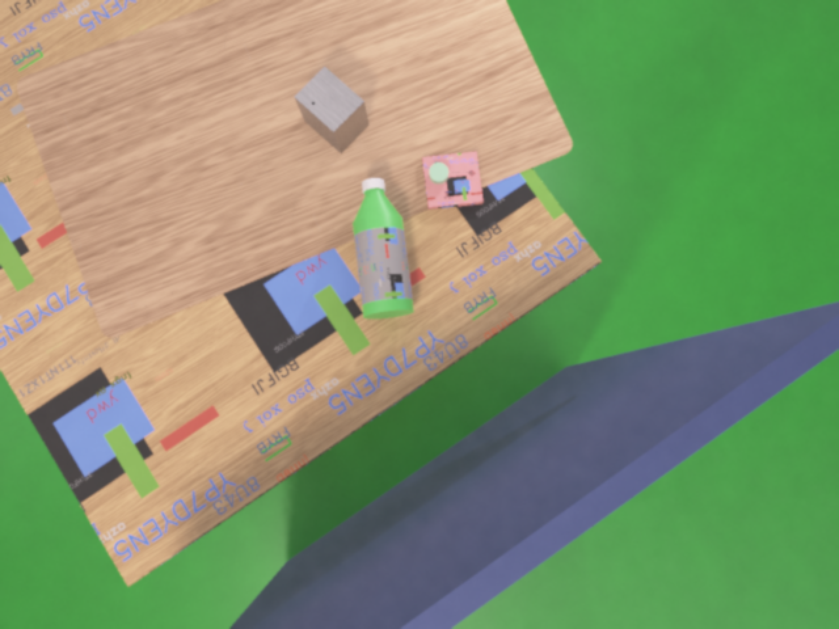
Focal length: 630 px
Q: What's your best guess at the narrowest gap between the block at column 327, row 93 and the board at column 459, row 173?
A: 91mm.
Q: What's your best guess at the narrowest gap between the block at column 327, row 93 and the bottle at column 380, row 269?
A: 64mm.
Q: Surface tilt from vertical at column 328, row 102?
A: 90 deg.
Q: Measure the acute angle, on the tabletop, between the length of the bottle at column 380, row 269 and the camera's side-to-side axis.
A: 83 deg.
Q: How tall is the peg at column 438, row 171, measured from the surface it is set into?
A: 12mm.
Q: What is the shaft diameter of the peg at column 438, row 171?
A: 27mm.
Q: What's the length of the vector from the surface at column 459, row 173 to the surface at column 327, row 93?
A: 204mm.
